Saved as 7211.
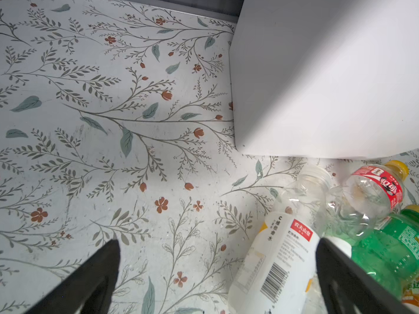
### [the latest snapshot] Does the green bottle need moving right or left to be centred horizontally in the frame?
left

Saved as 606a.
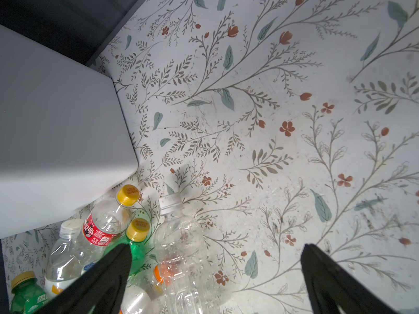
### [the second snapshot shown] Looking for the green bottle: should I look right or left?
left

